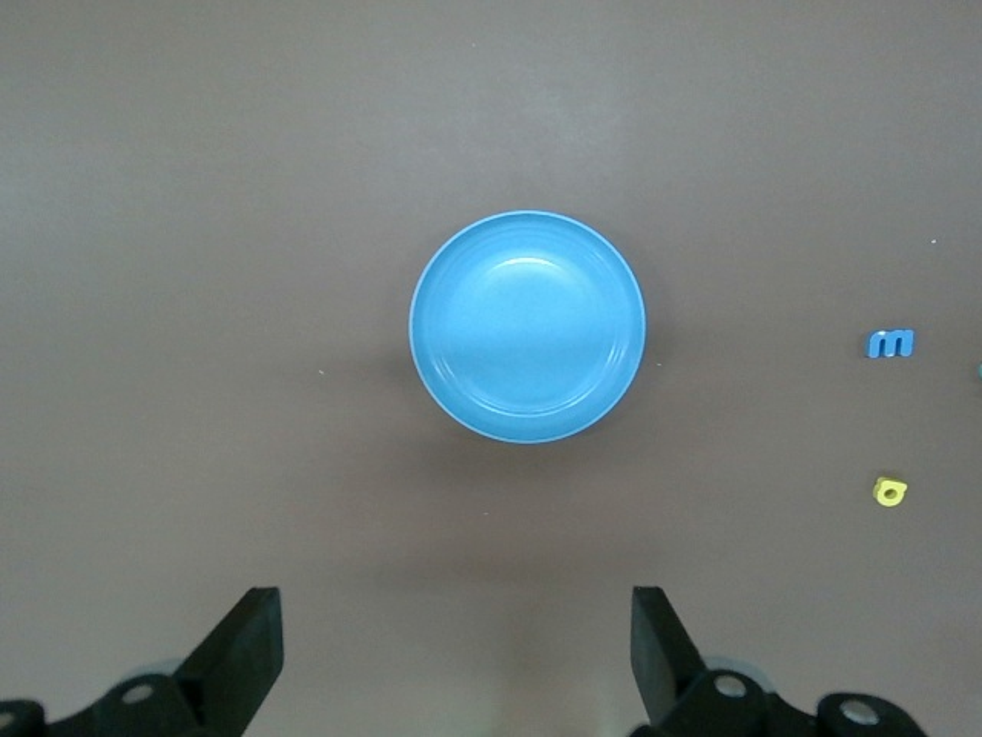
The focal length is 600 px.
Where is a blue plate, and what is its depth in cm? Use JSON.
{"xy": [527, 313], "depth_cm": 51.2}
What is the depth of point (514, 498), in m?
0.56
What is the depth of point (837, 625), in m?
0.58
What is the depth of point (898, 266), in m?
0.50
